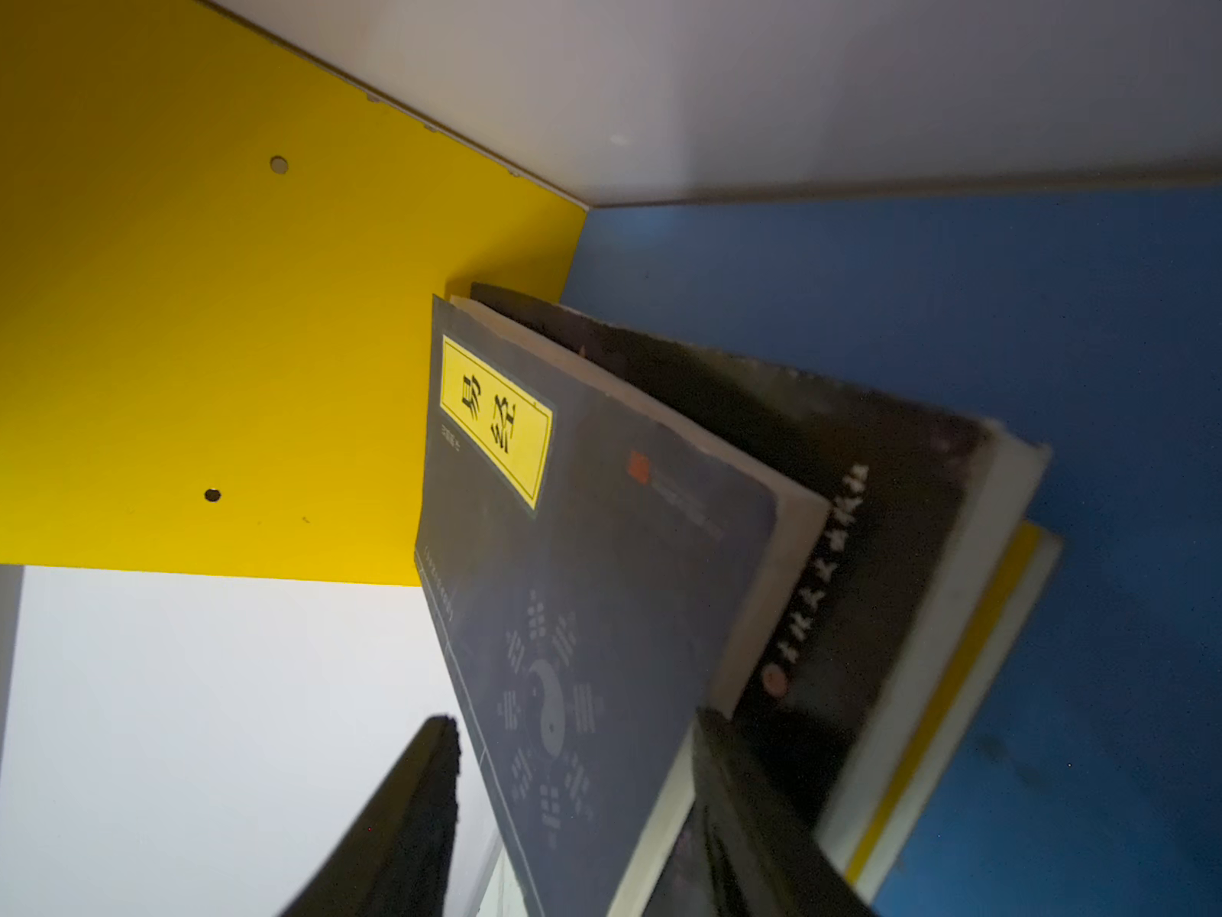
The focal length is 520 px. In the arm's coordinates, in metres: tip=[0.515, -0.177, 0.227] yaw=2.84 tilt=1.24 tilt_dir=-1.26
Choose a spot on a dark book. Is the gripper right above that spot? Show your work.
Dark book: at (924, 475)
Spot straight below the gripper: (643, 733)
Offset right in the image ≈ 0.058 m
Offset up in the image ≈ 0.035 m
Image right, in the arm's axes = (cos(yaw), sin(yaw)) = (cos(2.84), sin(2.84)) = (-0.955, 0.297)
Image up, in the arm's axes = (-sin(yaw), cos(yaw)) = (-0.297, -0.955)
Move = offset right · image right + offset up · image up = 0.058 · (-0.955, 0.297) + 0.035 · (-0.297, -0.955) = (-0.066, -0.016) m
New position = tip + move = (0.515, -0.177) + (-0.066, -0.016) = (0.449, -0.193) m
Distance to move = √((-0.066)² + (-0.016)²) = 0.068 m
Lined up (within 0.02 m)? 0.068 ≥ 0.02, so no
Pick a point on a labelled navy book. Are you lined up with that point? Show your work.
Labelled navy book: at (613, 552)
Spot straight below the gripper: (643, 733)
Offset right in the image ≈ -0.002 m
Offset up in the image ≈ 0.035 m
Image right, in the arm's axes = (cos(yaw), sin(yaw)) = (cos(2.84), sin(2.84)) = (-0.955, 0.297)
Image up, in the arm's axes = (-sin(yaw), cos(yaw)) = (-0.297, -0.955)
Move = offset right · image right + offset up · image up = -0.002 · (-0.955, 0.297) + 0.035 · (-0.297, -0.955) = (-0.008, -0.034) m
New position = tip + move = (0.515, -0.177) + (-0.008, -0.034) = (0.507, -0.211) m
Distance to move = √((-0.008)² + (-0.034)²) = 0.035 m
Lined up (within 0.02 m)? 0.035 ≥ 0.02, so no
